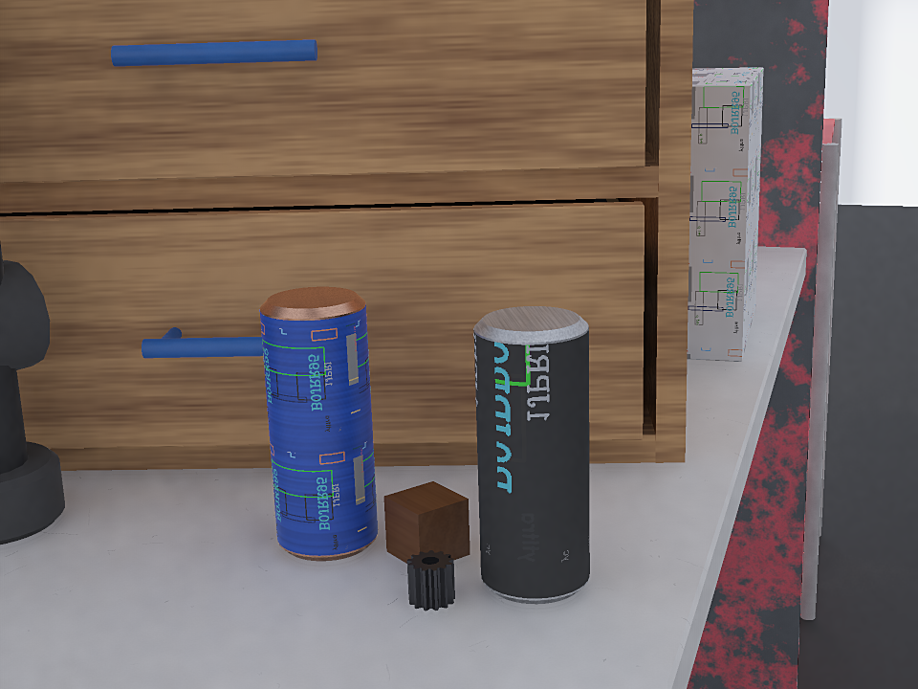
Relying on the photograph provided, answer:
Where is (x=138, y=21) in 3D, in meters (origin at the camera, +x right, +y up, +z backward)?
(-0.176, 0.177, -0.710)

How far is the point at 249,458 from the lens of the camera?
792 millimetres

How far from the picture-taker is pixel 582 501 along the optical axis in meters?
0.61

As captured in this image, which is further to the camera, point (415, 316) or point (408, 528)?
point (415, 316)

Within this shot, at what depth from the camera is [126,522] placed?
28.39 inches

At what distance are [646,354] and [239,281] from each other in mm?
261

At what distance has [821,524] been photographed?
88.43 inches

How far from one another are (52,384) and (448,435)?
238 mm

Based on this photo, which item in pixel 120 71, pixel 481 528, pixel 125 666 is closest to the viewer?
pixel 125 666

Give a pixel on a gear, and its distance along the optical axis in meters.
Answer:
(430, 580), 0.608 meters

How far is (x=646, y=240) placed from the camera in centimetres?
81.0

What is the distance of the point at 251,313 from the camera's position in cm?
75.4

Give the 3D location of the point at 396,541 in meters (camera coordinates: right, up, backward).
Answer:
(-0.032, -0.101, -0.663)

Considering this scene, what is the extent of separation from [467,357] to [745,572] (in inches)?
32.30

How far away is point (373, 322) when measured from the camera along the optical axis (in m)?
0.75

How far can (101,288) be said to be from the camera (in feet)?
2.47

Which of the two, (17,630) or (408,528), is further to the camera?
(408,528)

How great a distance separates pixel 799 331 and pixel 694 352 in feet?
1.43
